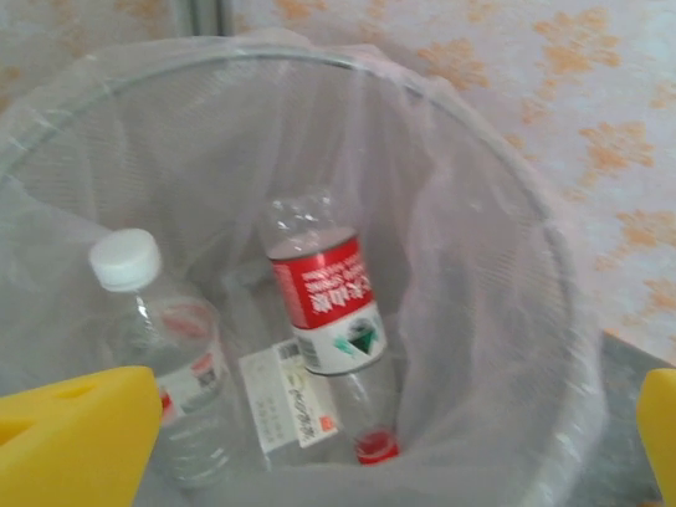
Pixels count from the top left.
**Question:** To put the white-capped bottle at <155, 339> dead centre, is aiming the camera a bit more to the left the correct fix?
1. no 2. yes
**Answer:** 2

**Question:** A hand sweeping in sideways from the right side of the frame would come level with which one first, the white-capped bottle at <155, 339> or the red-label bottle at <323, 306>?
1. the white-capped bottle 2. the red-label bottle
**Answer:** 2

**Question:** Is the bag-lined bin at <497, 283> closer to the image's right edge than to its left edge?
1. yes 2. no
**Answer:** 1

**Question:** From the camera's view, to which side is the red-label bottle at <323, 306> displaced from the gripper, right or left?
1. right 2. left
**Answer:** 2

